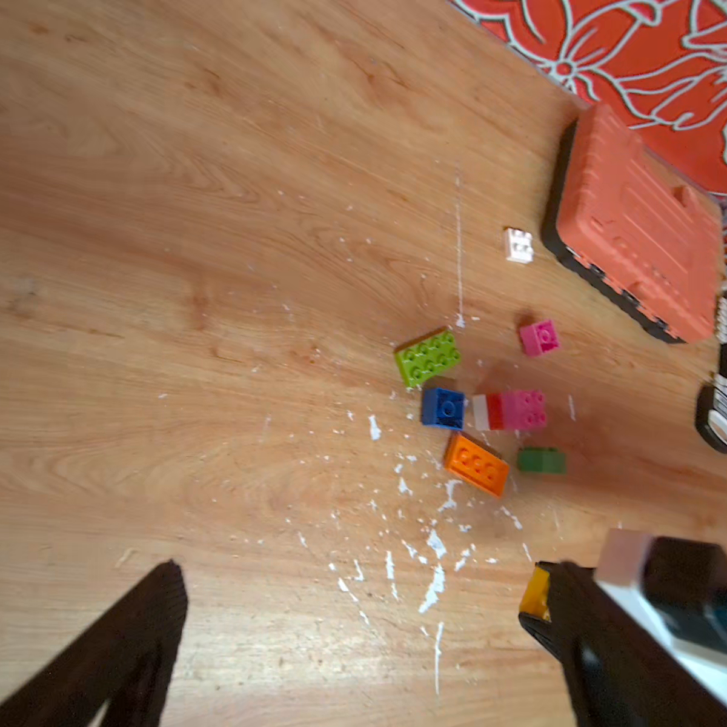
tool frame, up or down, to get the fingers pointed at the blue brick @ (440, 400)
down
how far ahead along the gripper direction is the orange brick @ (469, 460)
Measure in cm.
22.9
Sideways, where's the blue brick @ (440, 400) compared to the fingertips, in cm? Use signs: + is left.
-6.9
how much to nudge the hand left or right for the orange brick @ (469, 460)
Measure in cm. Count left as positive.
-9.6
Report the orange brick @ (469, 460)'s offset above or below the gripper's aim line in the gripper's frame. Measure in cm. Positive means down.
16.4
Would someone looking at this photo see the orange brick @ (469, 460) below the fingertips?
no
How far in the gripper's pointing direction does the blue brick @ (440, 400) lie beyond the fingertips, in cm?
24.7
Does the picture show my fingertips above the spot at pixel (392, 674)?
yes
